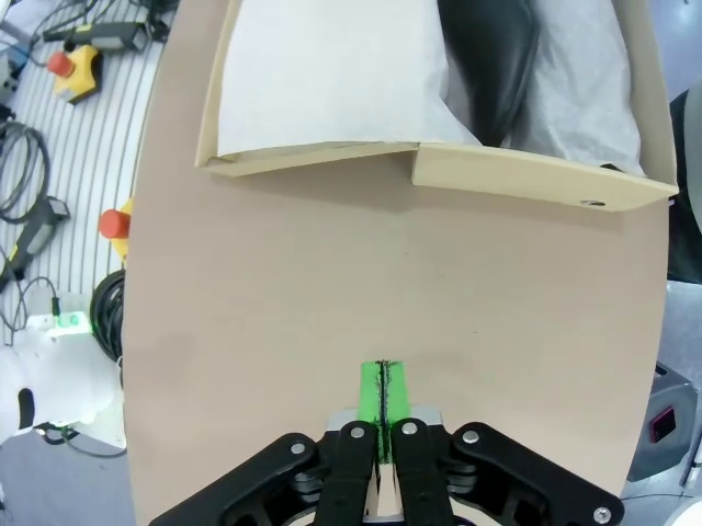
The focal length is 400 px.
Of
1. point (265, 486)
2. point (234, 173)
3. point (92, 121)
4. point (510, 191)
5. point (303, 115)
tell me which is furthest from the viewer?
point (92, 121)

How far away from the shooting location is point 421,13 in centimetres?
24.5

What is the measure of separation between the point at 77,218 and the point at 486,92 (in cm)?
61.9

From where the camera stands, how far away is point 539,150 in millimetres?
286

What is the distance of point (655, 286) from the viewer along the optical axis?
334 mm

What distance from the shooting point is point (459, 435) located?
110mm

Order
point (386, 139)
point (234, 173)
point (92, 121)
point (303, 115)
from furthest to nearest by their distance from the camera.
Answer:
point (92, 121), point (234, 173), point (303, 115), point (386, 139)

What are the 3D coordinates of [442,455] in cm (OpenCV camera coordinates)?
(2.8, 5.4, 10.8)

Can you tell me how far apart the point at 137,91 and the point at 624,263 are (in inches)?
28.20

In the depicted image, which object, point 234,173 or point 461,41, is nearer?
point 461,41

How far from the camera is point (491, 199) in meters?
0.356

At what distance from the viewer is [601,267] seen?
0.342 m

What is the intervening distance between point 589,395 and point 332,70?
1.269 feet

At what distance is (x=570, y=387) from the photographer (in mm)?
346

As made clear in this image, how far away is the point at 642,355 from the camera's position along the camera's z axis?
0.336m

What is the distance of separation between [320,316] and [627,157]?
30.5 cm

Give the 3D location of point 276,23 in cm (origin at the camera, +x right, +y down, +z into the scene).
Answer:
(-6.8, -23.7, 32.0)

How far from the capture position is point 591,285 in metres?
0.344

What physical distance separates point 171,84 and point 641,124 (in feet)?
1.625

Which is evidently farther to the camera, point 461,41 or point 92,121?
point 92,121

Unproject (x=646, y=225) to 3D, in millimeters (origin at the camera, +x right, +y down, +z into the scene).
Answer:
(314, -51, 335)

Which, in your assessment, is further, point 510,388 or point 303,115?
point 510,388

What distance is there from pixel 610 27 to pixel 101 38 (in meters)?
0.728
